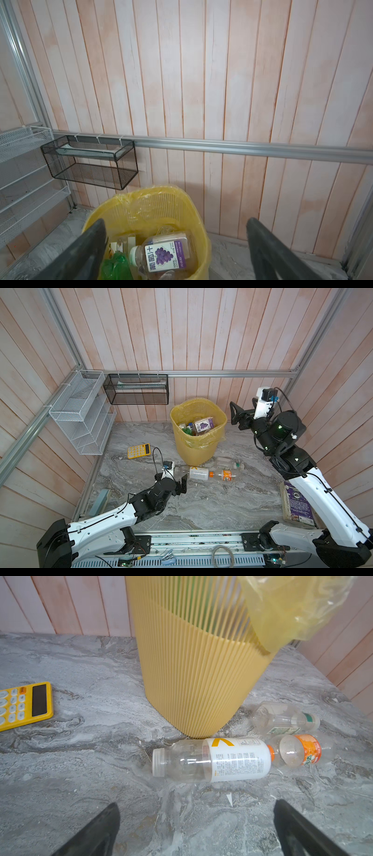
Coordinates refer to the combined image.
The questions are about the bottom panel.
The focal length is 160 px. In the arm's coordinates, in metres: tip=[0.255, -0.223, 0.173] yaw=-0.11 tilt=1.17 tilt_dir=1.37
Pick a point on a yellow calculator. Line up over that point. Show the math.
Yellow calculator: pixel (13, 706)
Going straight down, the gripper lands at: (175, 836)
Gap right in the image ≈ -0.287 m
Gap up in the image ≈ 0.164 m
Image right, in the arm's axes = (cos(yaw), sin(yaw)) = (cos(-0.11), sin(-0.11)) = (0.994, -0.110)
Image up, in the arm's axes = (-sin(yaw), cos(yaw)) = (0.110, 0.994)
Move = gap right · image right + gap up · image up = -0.287 · (0.994, -0.110) + 0.164 · (0.110, 0.994) = (-0.267, 0.195) m
New position = tip + move = (0.255, -0.223) + (-0.267, 0.195) = (-0.012, -0.028) m
Distance to move = √((-0.267)² + 0.195²) = 0.331 m
Lined up to begin with (within 0.02 m)? 0.331 ≥ 0.02, so no
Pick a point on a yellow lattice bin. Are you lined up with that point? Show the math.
Yellow lattice bin: pixel (196, 673)
Going straight down, the gripper lands at: (175, 836)
Gap right in the image ≈ 0.000 m
Gap up in the image ≈ 0.144 m
Image right, in the arm's axes = (cos(yaw), sin(yaw)) = (cos(-0.11), sin(-0.11)) = (0.994, -0.110)
Image up, in the arm's axes = (-sin(yaw), cos(yaw)) = (0.110, 0.994)
Move = gap right · image right + gap up · image up = 0.000 · (0.994, -0.110) + 0.144 · (0.110, 0.994) = (0.016, 0.143) m
New position = tip + move = (0.255, -0.223) + (0.016, 0.143) = (0.271, -0.080) m
Distance to move = √(0.016² + 0.143²) = 0.144 m
Lined up (within 0.02 m)? 0.144 ≥ 0.02, so no
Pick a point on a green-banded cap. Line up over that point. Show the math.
Green-banded cap: pixel (311, 719)
Going straight down, the gripper lands at: (175, 836)
Gap right in the image ≈ 0.286 m
Gap up in the image ≈ 0.202 m
Image right, in the arm's axes = (cos(yaw), sin(yaw)) = (cos(-0.11), sin(-0.11)) = (0.994, -0.110)
Image up, in the arm's axes = (-sin(yaw), cos(yaw)) = (0.110, 0.994)
Move = gap right · image right + gap up · image up = 0.286 · (0.994, -0.110) + 0.202 · (0.110, 0.994) = (0.307, 0.169) m
New position = tip + move = (0.255, -0.223) + (0.307, 0.169) = (0.562, -0.054) m
Distance to move = √(0.307² + 0.169²) = 0.350 m
Lined up to begin with (within 0.02 m)? 0.350 ≥ 0.02, so no
